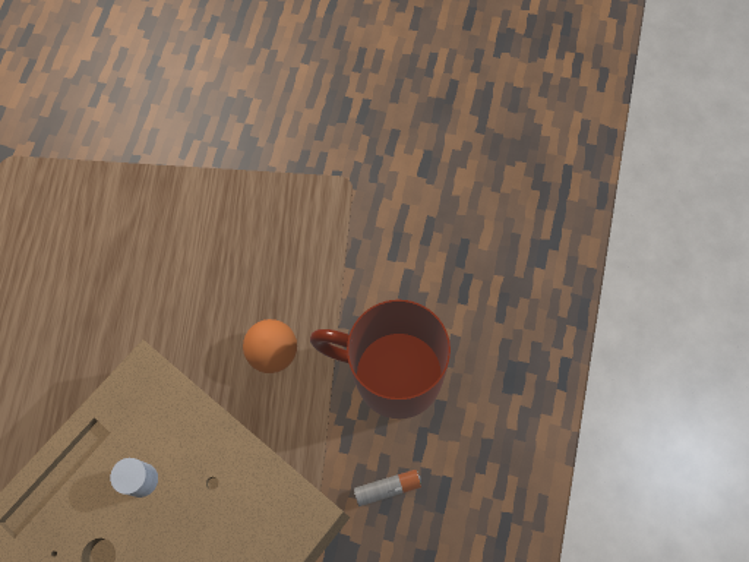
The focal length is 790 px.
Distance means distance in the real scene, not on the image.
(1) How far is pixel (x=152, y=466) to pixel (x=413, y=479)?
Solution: Approximately 0.19 metres
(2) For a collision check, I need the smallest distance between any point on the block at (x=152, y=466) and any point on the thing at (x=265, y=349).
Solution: Approximately 0.04 metres
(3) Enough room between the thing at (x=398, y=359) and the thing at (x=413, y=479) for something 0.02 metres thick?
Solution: Yes
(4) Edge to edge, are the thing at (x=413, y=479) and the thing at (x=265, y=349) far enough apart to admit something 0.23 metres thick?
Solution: No
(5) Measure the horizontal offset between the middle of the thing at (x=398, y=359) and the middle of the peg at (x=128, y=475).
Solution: Approximately 0.20 metres
